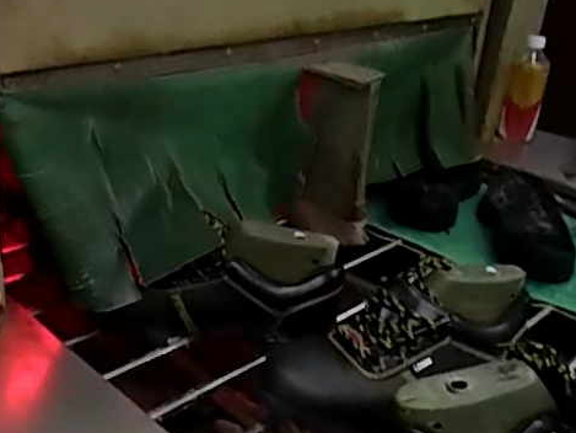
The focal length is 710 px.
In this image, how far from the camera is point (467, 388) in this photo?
1.696 feet

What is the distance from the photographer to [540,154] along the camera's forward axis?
1.340 m

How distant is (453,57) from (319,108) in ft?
1.357

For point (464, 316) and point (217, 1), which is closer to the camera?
point (464, 316)

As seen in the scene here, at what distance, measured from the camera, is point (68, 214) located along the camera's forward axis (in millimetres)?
661

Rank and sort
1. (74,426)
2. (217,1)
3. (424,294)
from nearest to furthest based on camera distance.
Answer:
(74,426) → (424,294) → (217,1)

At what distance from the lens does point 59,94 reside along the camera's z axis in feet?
2.119

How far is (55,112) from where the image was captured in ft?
2.129

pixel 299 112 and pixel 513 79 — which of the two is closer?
pixel 299 112

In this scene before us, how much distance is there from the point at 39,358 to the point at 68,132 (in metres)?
0.211

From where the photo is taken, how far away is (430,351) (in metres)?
0.635

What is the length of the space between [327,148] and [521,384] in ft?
1.383

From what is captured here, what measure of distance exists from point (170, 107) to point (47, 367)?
295 mm

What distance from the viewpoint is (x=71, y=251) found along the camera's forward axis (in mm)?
667

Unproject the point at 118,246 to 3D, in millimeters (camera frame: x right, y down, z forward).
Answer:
(-168, 30, 694)

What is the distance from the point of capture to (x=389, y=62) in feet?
3.501

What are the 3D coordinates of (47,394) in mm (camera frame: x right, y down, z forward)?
(-202, 149, 586)

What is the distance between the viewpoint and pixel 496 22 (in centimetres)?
121.4

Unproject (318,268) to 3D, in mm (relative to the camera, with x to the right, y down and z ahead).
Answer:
(30, 51, 708)

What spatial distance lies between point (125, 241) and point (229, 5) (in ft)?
1.388

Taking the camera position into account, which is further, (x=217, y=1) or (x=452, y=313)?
(x=217, y=1)

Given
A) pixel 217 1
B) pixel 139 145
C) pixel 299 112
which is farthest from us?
pixel 217 1

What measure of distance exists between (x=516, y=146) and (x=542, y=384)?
0.877 m
